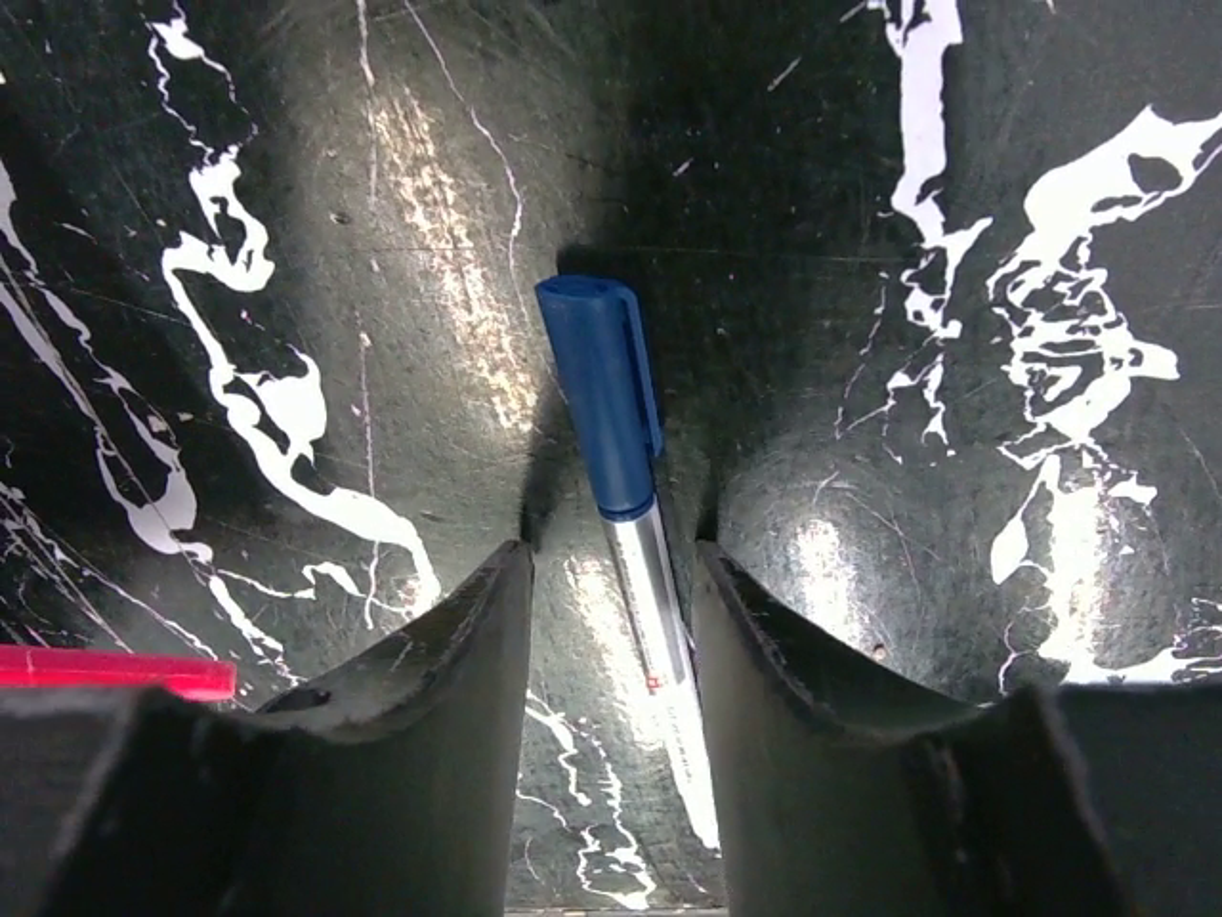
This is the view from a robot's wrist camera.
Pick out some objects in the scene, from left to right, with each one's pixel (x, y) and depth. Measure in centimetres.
1. red plastic object: [20, 667]; 9.8 cm
2. blue and white pen: [594, 327]; 11.2 cm

